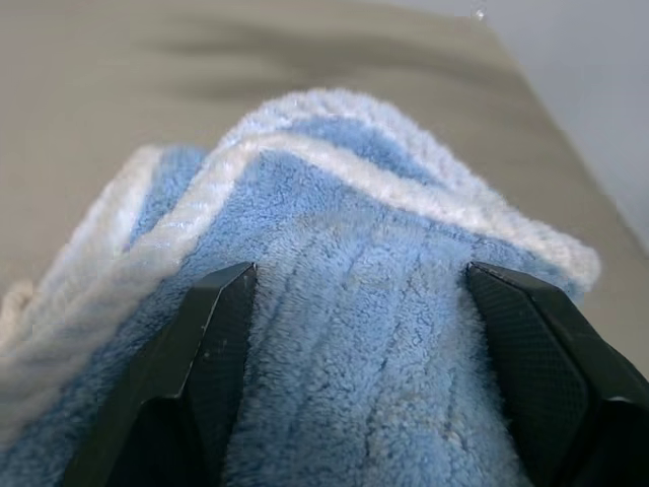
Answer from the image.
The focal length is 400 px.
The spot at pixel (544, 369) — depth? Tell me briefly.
The spot at pixel (544, 369) sits about 7.0 cm away.
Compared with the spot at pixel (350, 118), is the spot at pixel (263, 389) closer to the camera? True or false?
True
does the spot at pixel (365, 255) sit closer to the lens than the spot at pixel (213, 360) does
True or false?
False
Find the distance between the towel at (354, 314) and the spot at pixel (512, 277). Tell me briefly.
Approximately 3.5 cm.
